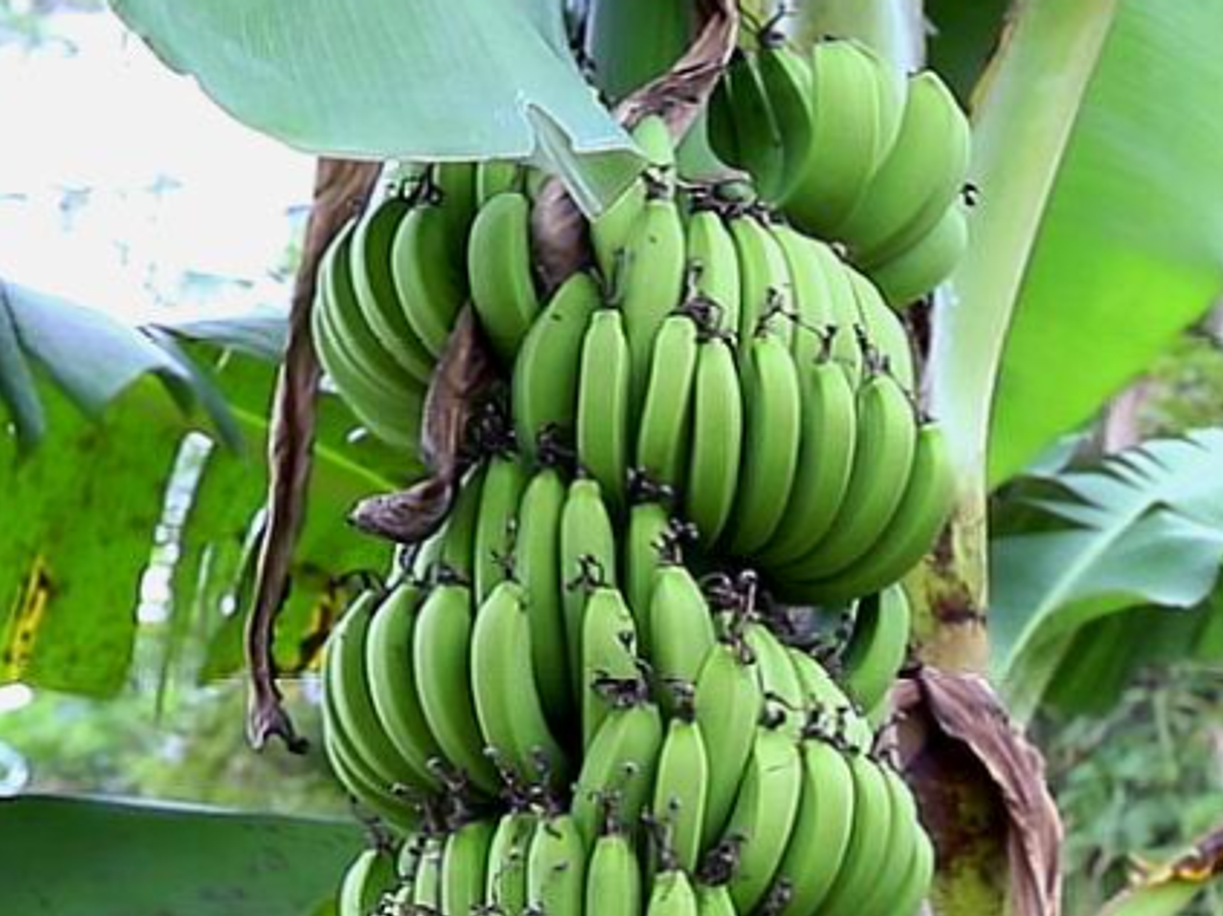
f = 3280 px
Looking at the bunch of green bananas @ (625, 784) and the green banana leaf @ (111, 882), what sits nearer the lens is the bunch of green bananas.
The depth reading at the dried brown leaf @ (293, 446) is 231 centimetres.
